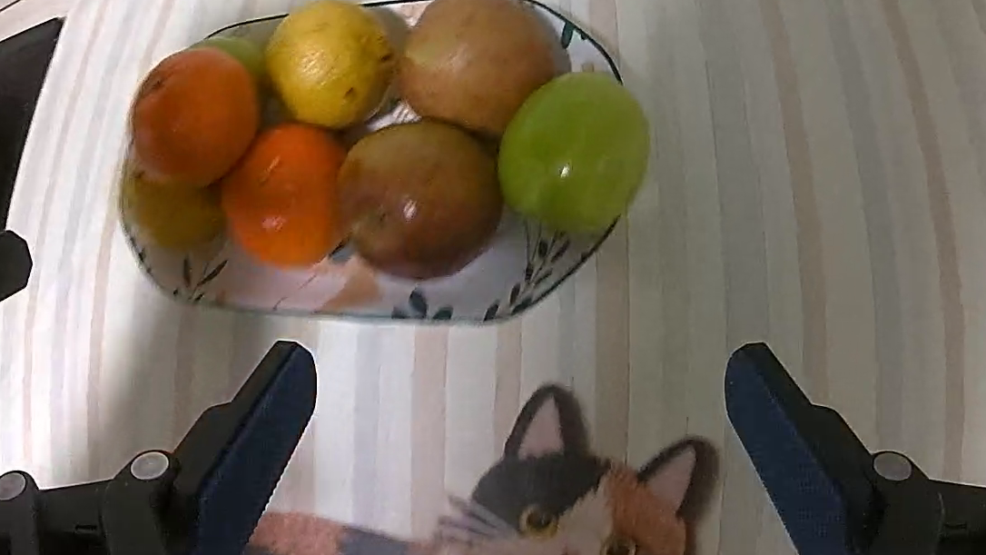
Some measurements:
To line the orange at (277, 198) up horizontally with the green fruit at (575, 149) in the image, which way should it not slide, right or left?
Left.
Suppose the green fruit at (575, 149) and the orange at (277, 198) switched positions. On which side of the green fruit at (575, 149) would the orange at (277, 198) then be, left or right?
Right.
